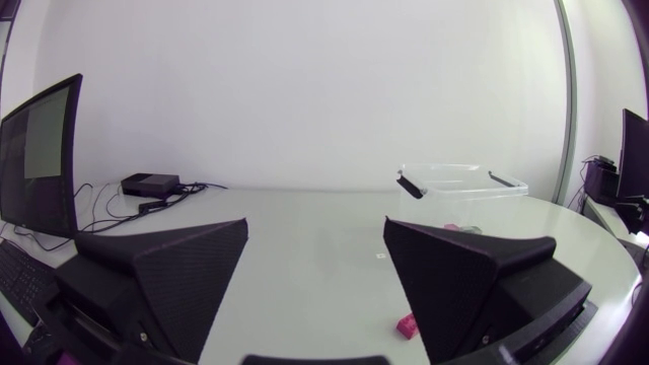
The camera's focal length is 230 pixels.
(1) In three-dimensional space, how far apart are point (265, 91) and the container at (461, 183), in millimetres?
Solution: 659 mm
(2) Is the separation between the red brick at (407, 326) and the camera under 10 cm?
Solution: Nope
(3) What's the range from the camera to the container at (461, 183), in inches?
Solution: 19.8 in
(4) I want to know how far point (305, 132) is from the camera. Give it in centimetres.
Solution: 76.7 cm
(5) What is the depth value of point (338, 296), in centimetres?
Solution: 33.6 cm
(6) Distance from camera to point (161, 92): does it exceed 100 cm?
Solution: Nope
